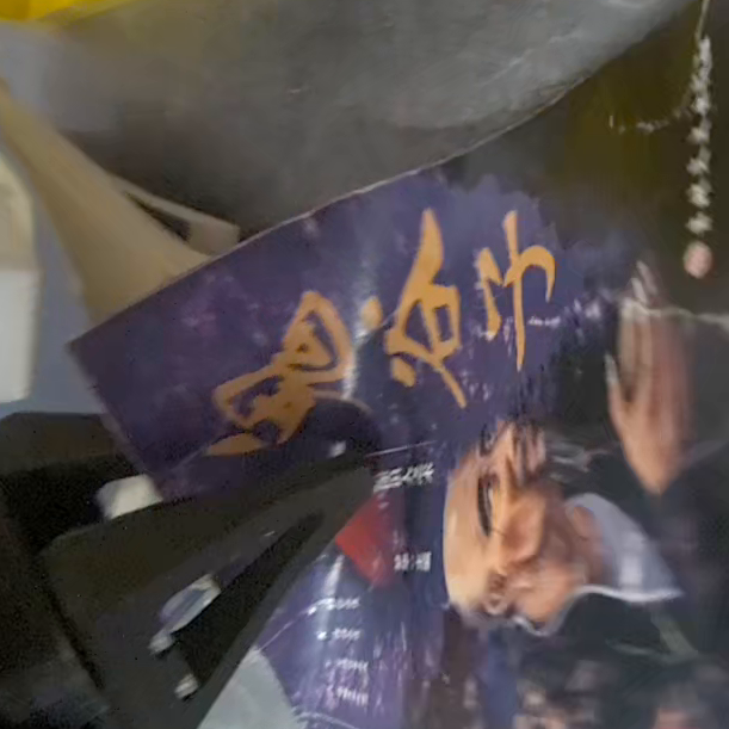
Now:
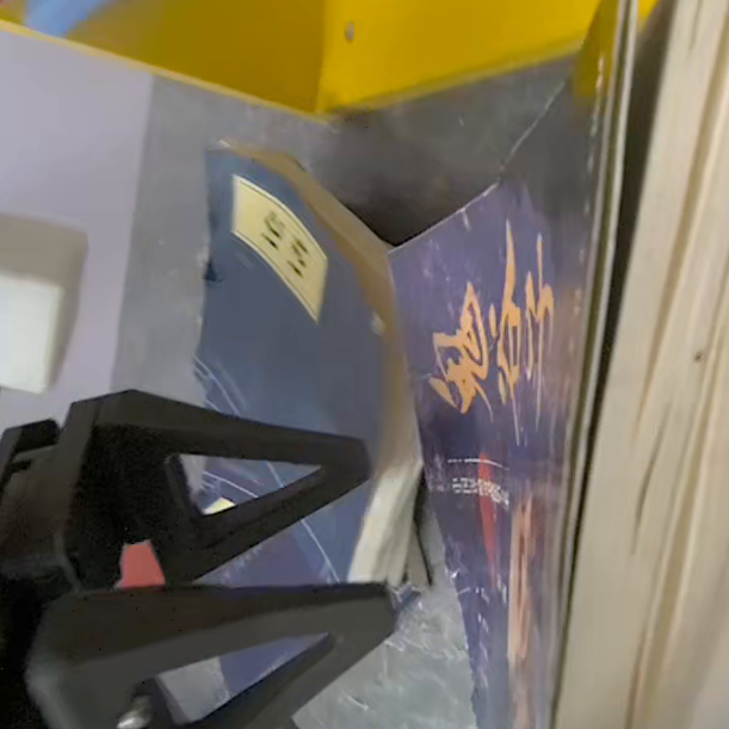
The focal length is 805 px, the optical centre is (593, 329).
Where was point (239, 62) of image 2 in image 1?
out of view
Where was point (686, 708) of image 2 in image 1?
moved
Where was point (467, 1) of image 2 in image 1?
out of view
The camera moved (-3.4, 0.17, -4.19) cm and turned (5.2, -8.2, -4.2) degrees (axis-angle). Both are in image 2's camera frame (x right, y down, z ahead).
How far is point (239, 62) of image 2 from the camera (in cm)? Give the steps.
Match in image 1: out of view, so can't triangulate
Depth ≈ 40.7 cm
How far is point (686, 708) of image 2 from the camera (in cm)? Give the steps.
Match in image 1: it moved, so can't triangulate
Depth ≈ 8.5 cm
